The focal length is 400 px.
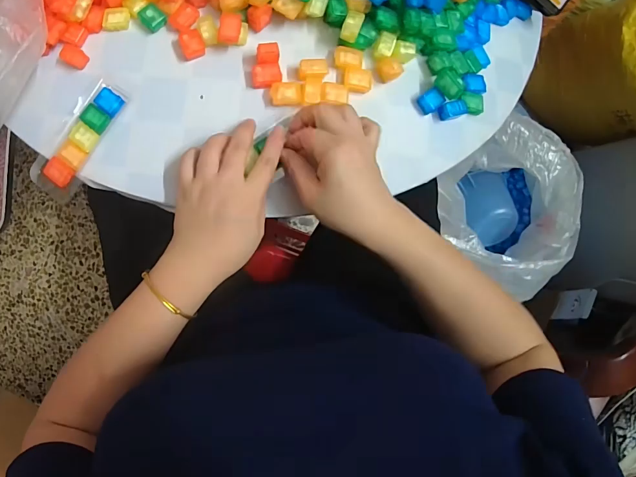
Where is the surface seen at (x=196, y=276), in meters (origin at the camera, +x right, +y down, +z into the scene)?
(-0.095, 0.031, 0.302)

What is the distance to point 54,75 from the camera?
0.311 m

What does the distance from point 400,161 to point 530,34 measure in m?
0.284

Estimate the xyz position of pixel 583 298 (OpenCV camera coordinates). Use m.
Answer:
(0.686, 0.168, 0.834)

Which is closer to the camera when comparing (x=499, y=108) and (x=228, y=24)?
(x=228, y=24)

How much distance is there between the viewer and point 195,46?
33.2cm

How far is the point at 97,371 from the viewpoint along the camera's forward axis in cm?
26.3

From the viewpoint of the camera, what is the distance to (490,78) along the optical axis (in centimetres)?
40.9

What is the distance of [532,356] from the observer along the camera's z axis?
300 millimetres

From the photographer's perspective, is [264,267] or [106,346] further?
[264,267]

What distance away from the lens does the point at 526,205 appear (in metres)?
0.899

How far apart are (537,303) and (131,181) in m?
0.957

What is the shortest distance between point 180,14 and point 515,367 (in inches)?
17.59

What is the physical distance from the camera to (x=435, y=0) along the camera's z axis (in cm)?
34.7

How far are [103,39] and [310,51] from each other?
0.215 meters

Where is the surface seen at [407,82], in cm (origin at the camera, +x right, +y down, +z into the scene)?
(10.0, -16.0, 39.1)

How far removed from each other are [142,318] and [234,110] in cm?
20.7

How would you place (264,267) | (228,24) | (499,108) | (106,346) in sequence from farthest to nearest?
1. (264,267)
2. (499,108)
3. (228,24)
4. (106,346)

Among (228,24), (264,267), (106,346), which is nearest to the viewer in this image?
(106,346)

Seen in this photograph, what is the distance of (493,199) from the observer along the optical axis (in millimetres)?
809

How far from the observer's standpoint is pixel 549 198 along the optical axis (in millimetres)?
680

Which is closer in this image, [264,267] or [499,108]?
[499,108]

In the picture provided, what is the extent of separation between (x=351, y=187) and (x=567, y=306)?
89.8 centimetres
